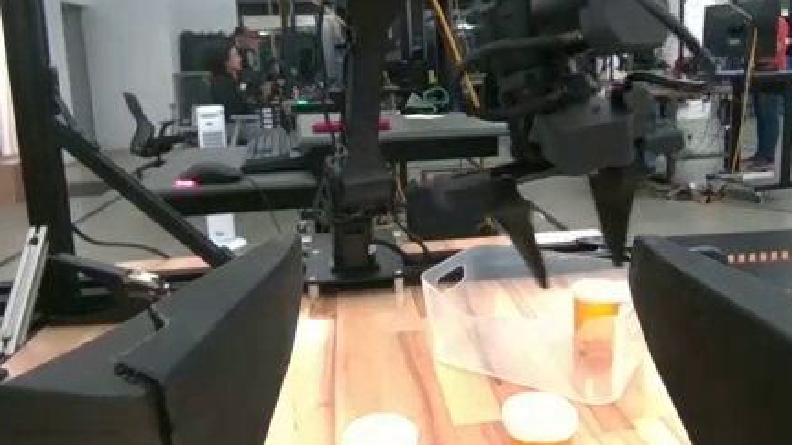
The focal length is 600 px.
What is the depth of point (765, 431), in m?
0.072
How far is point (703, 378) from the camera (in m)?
0.084
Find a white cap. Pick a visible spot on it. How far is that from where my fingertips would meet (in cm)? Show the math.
Where the fingertips would meet: at (477, 255), depth ~ 10.9 cm
White cap: at (378, 442), depth ~ 35.0 cm
Ahead = object depth - fingertip depth = 35.0 - 10.9 = 24.1 cm
Right of the fingertips ~ -3.5 cm
Down from the fingertips ~ 15.2 cm
Distance = sqrt(ahead**2 + right**2 + down**2) = sqrt(24.1**2 + (-3.5)**2 + 15.2**2) = 28.7 cm
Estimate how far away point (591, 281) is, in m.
0.569
